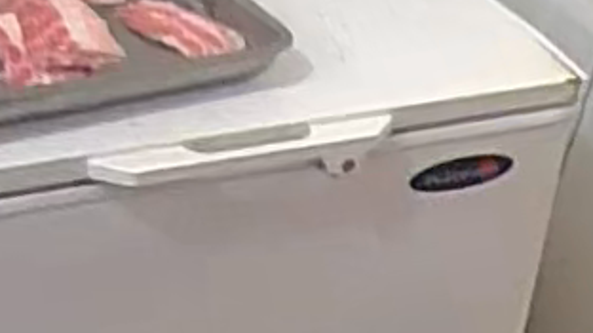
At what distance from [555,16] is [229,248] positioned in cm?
62.7

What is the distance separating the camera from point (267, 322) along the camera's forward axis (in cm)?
138.3

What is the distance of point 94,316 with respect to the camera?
125.6 cm

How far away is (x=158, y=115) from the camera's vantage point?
1.16 meters

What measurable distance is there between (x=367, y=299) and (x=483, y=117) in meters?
0.26

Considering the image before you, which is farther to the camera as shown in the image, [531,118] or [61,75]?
[531,118]

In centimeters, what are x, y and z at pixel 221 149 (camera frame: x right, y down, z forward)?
(-7.2, -1.6, 113.8)

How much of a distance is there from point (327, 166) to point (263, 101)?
93 mm

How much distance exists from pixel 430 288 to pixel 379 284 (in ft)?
0.21

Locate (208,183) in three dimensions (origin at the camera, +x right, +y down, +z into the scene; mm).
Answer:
(-86, 17, 1166)

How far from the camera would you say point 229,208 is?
1232mm

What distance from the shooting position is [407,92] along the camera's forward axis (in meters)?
1.25

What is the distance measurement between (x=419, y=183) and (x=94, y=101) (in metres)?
0.37

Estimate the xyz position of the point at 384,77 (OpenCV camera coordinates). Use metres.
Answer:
(0.095, -0.097, 1.292)

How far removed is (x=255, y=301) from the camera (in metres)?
1.36

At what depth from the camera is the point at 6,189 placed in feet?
3.51

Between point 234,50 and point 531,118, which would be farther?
point 531,118

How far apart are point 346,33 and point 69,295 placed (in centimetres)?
48.1

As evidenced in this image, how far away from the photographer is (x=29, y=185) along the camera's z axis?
108.0 cm

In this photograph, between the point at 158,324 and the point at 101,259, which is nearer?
the point at 101,259

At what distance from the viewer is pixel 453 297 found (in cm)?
142.4
